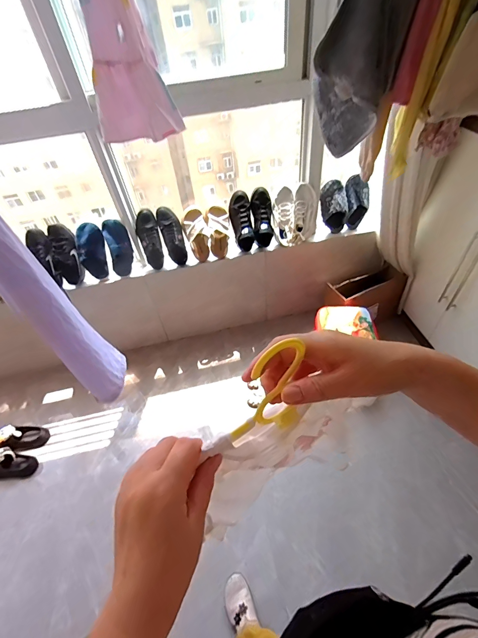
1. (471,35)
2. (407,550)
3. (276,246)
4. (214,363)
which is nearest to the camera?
(471,35)

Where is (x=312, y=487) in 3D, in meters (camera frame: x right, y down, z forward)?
(0.294, 0.674, 1.283)

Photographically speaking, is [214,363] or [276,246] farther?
[214,363]

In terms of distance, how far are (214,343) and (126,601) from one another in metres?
1.591

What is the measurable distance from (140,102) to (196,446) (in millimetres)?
412

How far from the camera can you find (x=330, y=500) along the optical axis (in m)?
1.253

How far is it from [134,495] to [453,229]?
153.8cm

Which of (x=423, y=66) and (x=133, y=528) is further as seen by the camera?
(x=423, y=66)

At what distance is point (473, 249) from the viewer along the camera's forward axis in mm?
1268

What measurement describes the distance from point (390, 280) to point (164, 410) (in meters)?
1.378

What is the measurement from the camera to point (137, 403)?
64.08 inches

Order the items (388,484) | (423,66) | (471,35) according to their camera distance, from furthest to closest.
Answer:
1. (388,484)
2. (423,66)
3. (471,35)

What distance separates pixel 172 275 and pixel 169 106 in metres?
1.246

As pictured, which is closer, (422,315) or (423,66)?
(423,66)

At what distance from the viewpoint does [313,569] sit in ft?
3.751

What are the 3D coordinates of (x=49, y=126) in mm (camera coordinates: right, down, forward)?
(-745, -752, 1251)

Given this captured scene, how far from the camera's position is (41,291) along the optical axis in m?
0.538

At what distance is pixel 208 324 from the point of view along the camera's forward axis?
1.821 meters

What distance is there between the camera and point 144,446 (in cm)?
153.9

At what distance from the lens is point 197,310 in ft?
5.812

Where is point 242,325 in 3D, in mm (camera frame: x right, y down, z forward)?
(22, 37, 1865)

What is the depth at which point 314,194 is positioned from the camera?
4.781 ft

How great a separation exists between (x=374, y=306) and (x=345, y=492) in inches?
38.11
